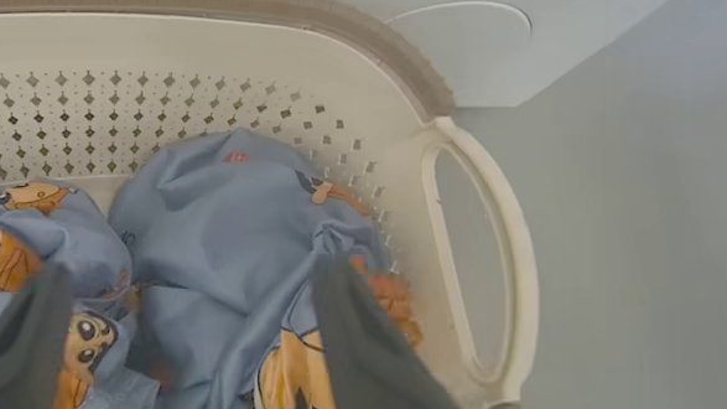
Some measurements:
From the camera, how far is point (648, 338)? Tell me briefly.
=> Estimated at 423 millimetres.
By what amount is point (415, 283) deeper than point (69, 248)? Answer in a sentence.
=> Depth difference is 42 millimetres.
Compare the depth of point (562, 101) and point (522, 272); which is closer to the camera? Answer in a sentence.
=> That would be point (522, 272).
